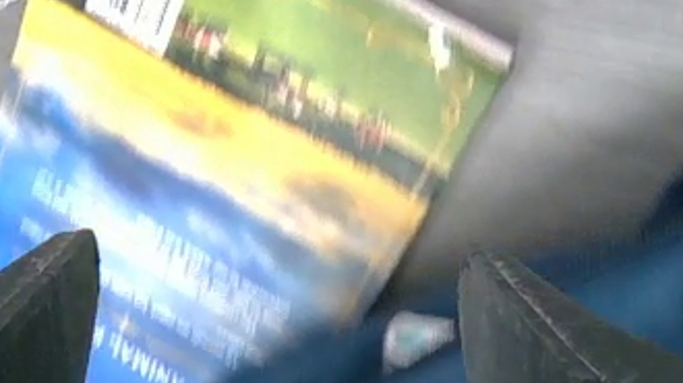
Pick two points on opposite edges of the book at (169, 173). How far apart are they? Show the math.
Real span ≈ 14.4 cm
Edges: (8, 87), (384, 287)
Span in the image = √((384 − 8)² + (287 − 87)²) = 426 px
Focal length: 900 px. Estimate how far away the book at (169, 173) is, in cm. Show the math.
Distance from the camera = focal length × real span / span in the image = 900 × 14.4 / 426 = 30.4 cm
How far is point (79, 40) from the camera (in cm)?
29.0
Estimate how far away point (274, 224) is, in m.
0.28
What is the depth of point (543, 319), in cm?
10.4
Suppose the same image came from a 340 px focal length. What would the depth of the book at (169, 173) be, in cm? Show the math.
Distance from the camera = focal length × real span / span in the image = 340 × 14.4 / 426 = 11.5 cm
